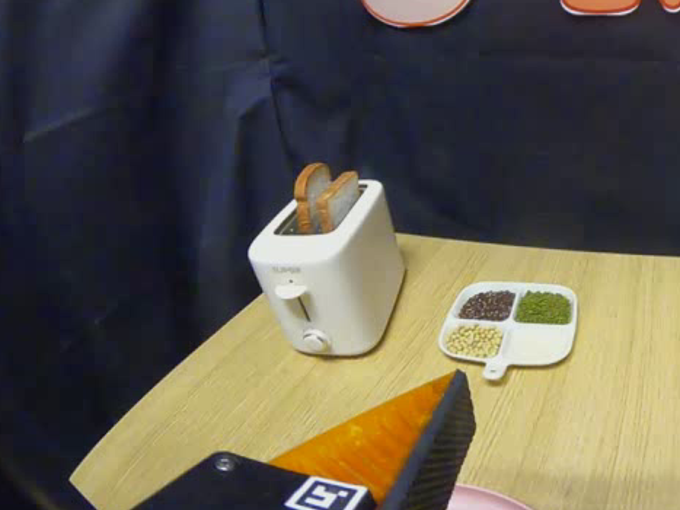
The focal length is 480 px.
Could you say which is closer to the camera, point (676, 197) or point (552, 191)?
point (676, 197)

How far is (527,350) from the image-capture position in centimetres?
50.8

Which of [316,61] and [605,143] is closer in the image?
[605,143]

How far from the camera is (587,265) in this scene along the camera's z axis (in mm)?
636

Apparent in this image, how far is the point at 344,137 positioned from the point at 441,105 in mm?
279

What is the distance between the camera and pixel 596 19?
525mm

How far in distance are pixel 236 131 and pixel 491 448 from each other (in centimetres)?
87.1

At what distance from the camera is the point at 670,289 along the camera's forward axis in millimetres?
521

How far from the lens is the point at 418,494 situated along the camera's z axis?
3.90 inches

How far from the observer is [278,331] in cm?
70.3

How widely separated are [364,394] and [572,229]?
1.636ft

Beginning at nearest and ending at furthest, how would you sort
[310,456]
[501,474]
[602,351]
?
[310,456]
[501,474]
[602,351]

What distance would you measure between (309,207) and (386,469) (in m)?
0.51

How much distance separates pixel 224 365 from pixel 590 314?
50.8cm

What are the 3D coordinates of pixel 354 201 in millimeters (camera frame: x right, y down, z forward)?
(19, -78, 629)

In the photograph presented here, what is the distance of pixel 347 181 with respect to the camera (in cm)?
62.0

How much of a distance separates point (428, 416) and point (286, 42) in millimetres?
1028

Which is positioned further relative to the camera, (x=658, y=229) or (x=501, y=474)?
(x=658, y=229)

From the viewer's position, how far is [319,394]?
56.4 cm

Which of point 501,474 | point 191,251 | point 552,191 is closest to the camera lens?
point 501,474

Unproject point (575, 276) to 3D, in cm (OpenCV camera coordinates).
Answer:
(33.2, 4.0, 62.3)

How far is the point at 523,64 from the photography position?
64.9cm

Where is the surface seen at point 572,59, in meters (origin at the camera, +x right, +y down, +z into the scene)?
(0.324, -0.336, 0.587)
